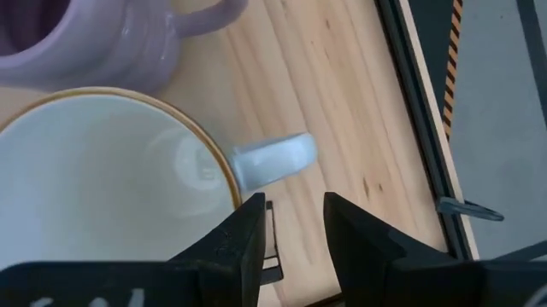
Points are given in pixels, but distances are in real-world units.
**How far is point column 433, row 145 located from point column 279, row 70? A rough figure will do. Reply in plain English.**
They're about 220 millimeters apart.

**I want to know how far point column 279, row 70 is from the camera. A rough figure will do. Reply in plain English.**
Its depth is about 352 millimeters.

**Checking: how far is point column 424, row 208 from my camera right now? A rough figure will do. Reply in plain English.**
Maybe 380 millimeters.

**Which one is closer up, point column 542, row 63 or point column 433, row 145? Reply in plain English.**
Point column 433, row 145, by the look of it.

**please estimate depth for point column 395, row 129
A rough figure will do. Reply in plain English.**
363 millimeters.

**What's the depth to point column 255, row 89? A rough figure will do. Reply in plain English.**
It's roughly 353 millimeters from the lens.

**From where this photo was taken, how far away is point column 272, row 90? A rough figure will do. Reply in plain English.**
The depth is 354 millimeters.

